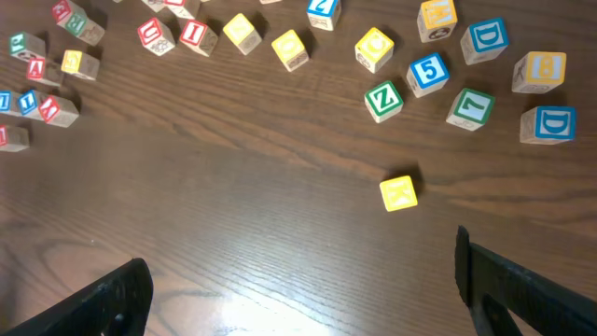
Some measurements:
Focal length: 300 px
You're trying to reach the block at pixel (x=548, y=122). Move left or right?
right
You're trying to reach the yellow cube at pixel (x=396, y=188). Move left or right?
right
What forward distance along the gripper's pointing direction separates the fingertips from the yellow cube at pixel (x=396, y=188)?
19.6 cm
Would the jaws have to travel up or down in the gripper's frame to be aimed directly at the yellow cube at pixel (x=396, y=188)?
down
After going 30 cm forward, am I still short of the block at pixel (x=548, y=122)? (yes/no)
no
